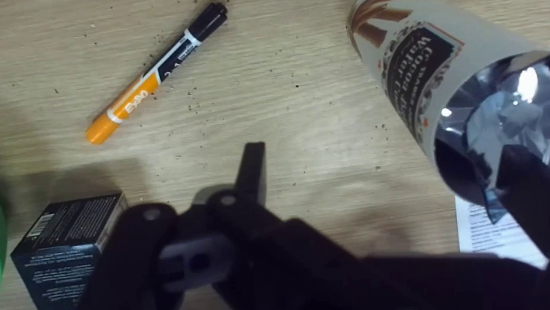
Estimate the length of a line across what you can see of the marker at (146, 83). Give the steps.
Actual size ≈ 15.6 cm
Edge pixels: (89, 141), (224, 5)
Size in the image = sqrt((224 - 89)^2 + (141 - 5)^2) = 192 px
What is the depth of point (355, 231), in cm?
42.2
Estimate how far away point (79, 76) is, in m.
0.34
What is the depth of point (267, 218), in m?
0.10
